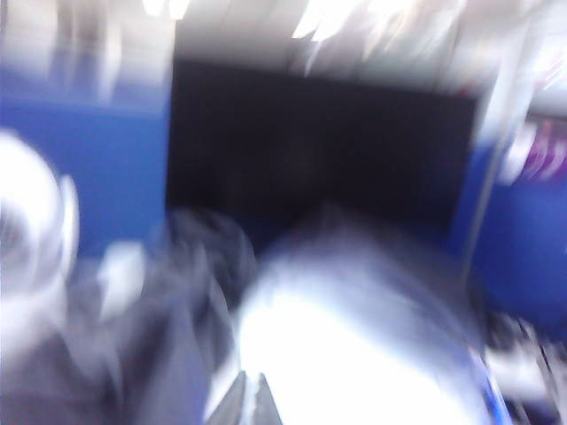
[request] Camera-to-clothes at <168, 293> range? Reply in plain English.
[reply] Its depth is about 46.3 centimetres.
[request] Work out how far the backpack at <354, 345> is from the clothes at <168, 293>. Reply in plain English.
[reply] I'd say 23.5 centimetres.
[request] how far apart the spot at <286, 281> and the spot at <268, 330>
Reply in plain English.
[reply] Best guess: 9.5 centimetres.
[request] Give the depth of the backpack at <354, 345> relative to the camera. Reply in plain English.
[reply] Maybe 50.3 centimetres.
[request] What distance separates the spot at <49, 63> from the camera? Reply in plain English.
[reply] About 70.4 centimetres.
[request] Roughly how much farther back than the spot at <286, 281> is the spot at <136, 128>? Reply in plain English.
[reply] It's 20.3 centimetres farther away.
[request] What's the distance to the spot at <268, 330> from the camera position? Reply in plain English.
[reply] It's roughly 48.6 centimetres from the lens.
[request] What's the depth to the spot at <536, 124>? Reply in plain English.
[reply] Somewhere near 95.5 centimetres.
